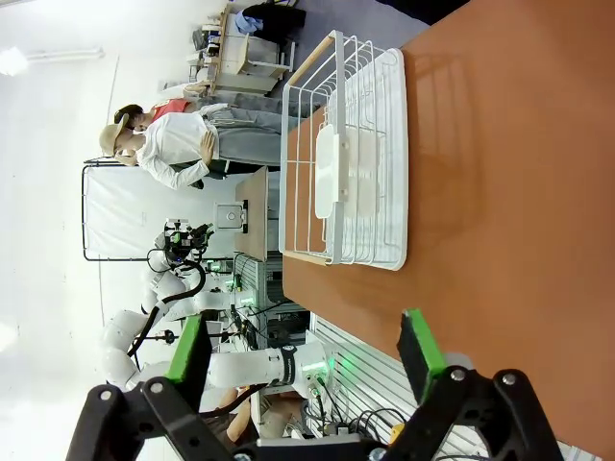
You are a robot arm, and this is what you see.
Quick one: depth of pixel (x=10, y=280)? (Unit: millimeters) 3170
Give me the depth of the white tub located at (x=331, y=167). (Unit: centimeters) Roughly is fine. 56
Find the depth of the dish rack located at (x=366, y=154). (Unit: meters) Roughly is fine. 0.56
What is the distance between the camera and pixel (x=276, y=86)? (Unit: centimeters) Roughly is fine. 456
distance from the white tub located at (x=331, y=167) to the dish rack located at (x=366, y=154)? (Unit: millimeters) 65
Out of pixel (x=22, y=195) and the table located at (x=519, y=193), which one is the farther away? pixel (x=22, y=195)
